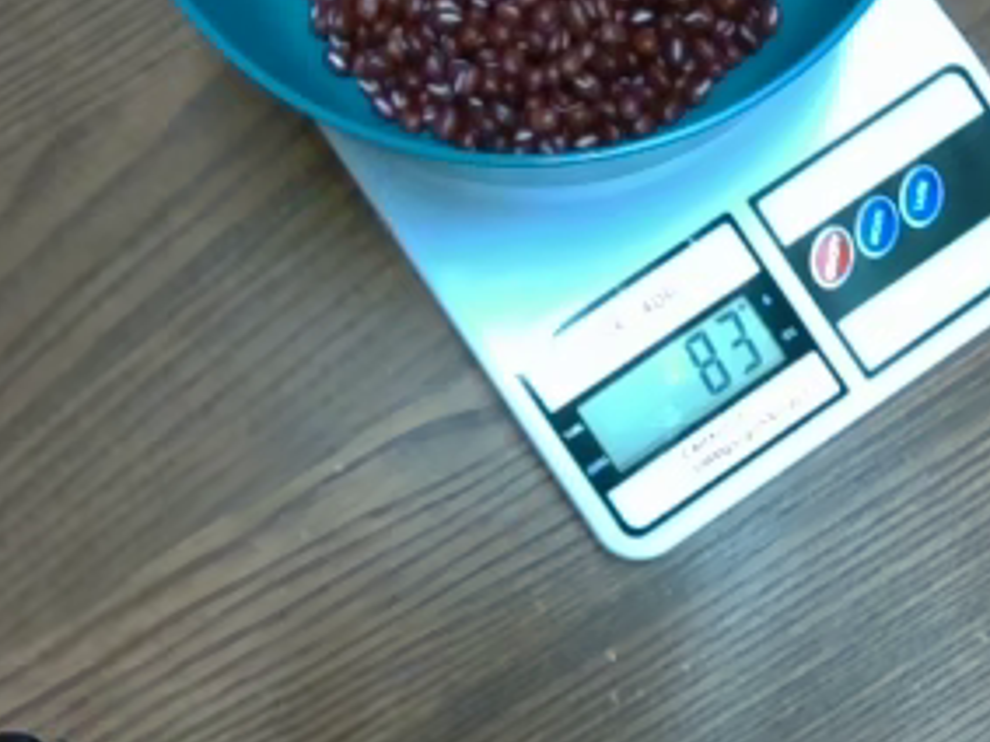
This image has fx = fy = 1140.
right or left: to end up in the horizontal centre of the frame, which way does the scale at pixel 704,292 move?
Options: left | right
left
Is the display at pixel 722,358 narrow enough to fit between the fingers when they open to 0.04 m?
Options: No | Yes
Yes
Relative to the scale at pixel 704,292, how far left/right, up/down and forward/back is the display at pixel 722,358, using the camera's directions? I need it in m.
0.004 m right, then 0.017 m down, then 0.000 m back
